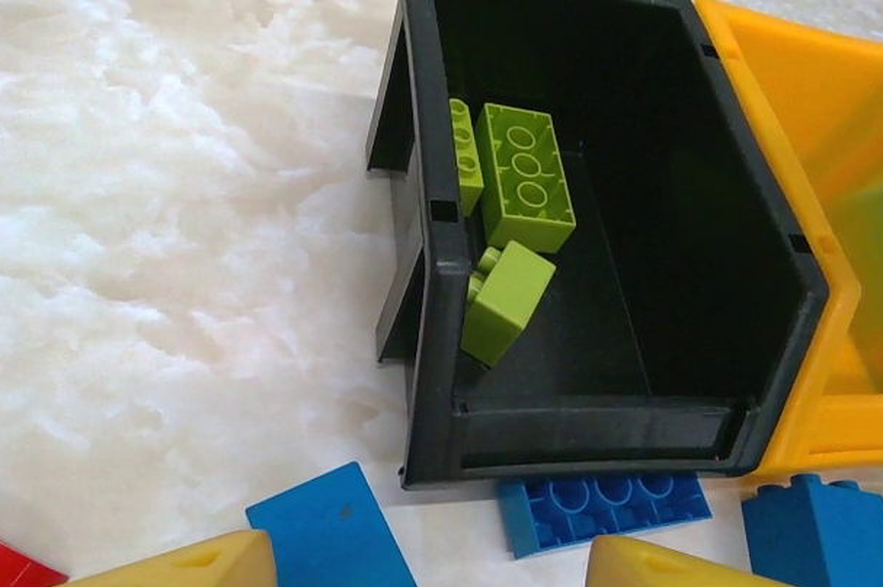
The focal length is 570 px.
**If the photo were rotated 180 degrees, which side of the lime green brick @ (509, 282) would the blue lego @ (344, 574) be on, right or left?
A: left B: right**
B

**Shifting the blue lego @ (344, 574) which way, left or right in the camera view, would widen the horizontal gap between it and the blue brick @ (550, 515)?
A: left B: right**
A

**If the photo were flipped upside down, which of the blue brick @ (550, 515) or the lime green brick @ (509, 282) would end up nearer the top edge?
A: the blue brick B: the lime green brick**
A

